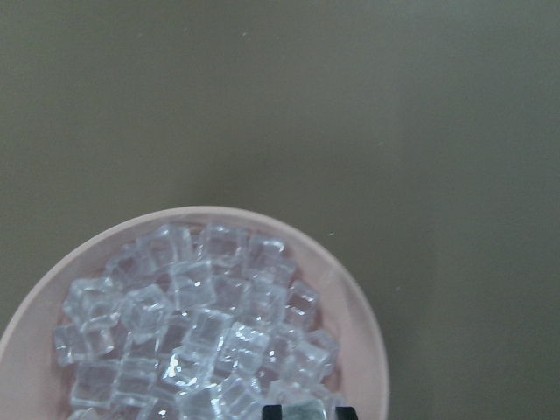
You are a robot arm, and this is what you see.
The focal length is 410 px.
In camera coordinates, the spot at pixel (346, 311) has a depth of 9.6 in.
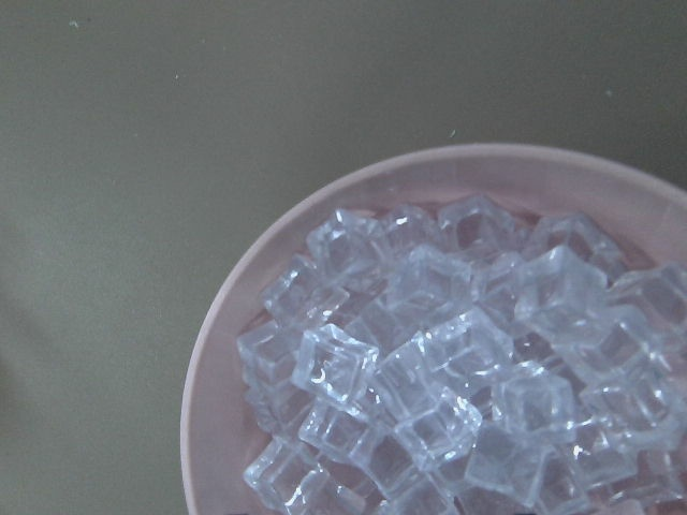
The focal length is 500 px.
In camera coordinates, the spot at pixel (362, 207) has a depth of 7.3 in.
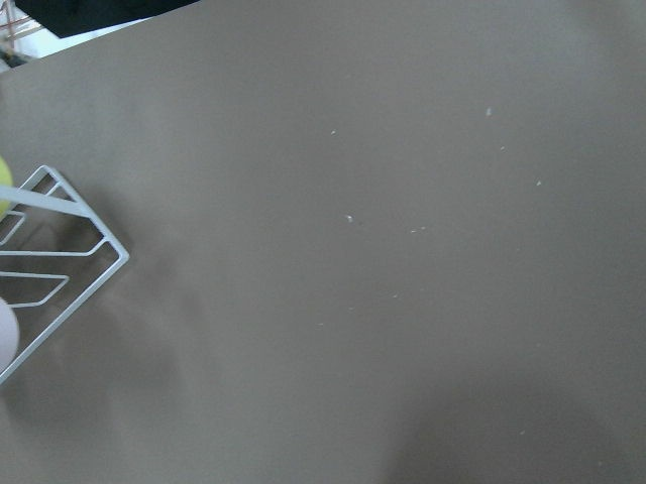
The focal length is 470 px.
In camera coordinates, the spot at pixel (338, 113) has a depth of 18.0 in.
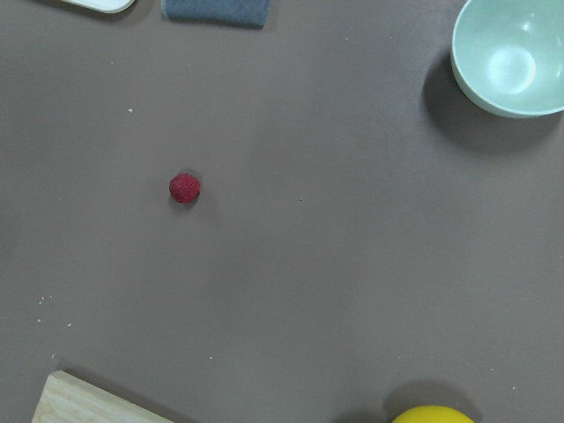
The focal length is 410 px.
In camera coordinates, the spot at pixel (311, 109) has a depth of 17.2 in.
